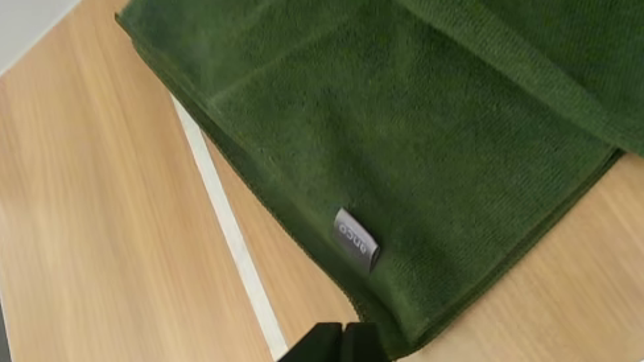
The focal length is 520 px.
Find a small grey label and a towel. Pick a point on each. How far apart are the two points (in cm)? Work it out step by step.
Small grey label: pixel (358, 239), depth: about 28.5 cm
Towel: pixel (430, 98), depth: about 28.6 cm
Gap in the image plane: about 8.8 cm
Depth gap = 28.6 - 28.5 = 0.1 cm
Distance = sqrt(gap in the image plane^2 + depth gap^2) = sqrt(8.8^2 + 0.1^2) = 8.8 cm
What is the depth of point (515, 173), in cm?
26.3
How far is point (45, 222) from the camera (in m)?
0.42
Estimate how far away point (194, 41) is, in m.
0.38
